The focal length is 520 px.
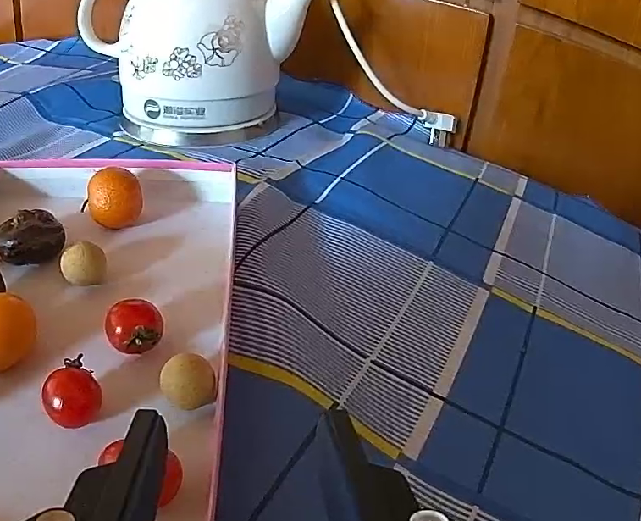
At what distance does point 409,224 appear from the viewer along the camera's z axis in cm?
37.8

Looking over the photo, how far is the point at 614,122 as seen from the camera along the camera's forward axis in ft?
1.490

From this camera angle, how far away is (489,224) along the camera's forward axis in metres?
0.402

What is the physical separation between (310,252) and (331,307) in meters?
0.051

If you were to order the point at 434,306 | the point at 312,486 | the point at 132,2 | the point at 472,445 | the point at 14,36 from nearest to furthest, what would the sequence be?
the point at 312,486 → the point at 472,445 → the point at 434,306 → the point at 132,2 → the point at 14,36

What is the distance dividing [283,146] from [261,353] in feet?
0.816

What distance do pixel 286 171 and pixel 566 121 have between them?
299 millimetres

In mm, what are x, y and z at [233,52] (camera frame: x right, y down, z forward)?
(-67, -173, 401)

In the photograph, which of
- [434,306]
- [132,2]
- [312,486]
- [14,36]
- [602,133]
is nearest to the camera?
[312,486]

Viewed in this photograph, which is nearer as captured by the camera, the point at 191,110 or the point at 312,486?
the point at 312,486

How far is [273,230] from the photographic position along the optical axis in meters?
0.336

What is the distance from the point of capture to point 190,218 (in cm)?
33.4

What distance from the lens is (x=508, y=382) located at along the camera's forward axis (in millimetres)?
269

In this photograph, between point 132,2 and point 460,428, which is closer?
point 460,428

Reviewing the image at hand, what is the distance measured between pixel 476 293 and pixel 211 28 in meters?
0.285

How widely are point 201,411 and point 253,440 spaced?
0.085 ft

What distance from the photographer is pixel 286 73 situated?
594 millimetres

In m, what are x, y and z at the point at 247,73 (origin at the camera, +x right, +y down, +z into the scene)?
(-0.058, -0.160, 0.421)

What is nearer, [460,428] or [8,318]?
[8,318]

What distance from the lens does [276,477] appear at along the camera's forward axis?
195mm

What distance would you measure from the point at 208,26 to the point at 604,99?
1.248ft

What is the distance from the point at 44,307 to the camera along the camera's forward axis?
0.251 metres

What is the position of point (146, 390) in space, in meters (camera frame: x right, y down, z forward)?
(-0.077, 0.058, 0.220)
